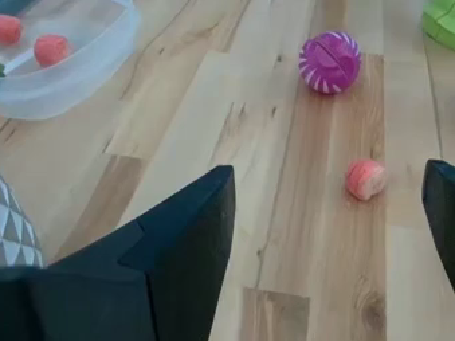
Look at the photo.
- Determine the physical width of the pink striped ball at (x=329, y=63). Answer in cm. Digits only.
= 5
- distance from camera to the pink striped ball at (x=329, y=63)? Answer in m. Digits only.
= 0.37
